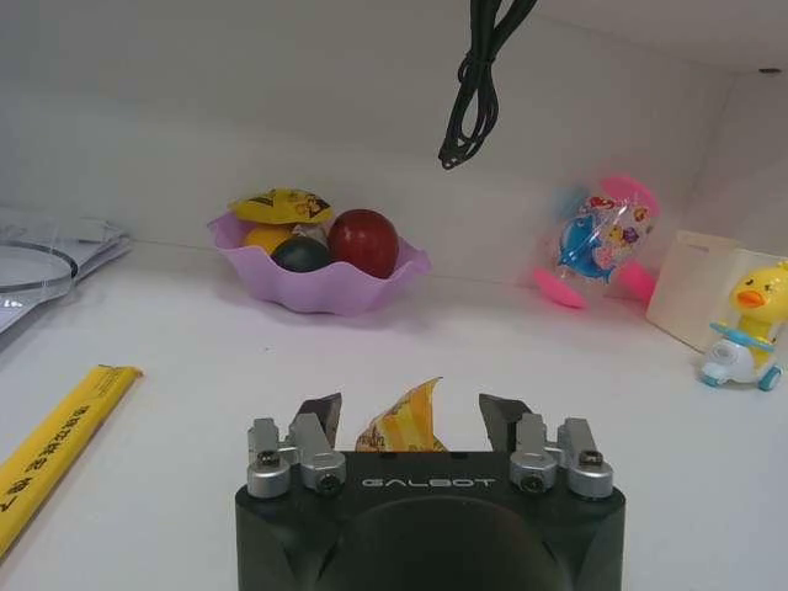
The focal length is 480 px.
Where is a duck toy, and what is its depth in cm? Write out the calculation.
Pixel: (740, 357)
Edge pixels: (740, 382), (750, 272)
Span in the image = sqrt((750 - 740)**2 + (382 - 272)**2) = 110 px
True span ~ 10.5 cm
Distance = focal length * true span / span in the image = 480 * 10.5 / 110 = 45.8 cm
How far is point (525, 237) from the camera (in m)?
0.652
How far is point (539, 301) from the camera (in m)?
0.625
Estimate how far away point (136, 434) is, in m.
0.255
